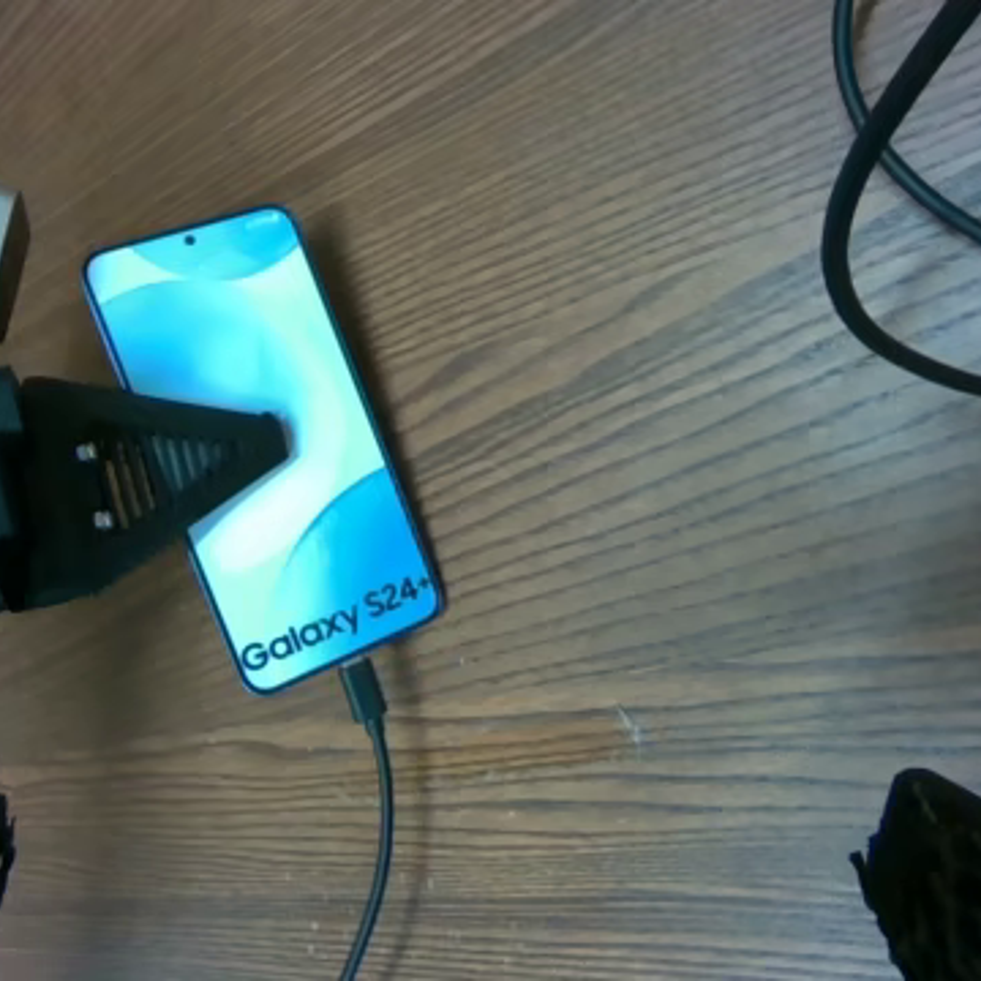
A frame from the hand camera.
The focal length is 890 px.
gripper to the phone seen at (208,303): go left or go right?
left
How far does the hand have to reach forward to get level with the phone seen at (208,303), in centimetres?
Close to 22.7 cm.
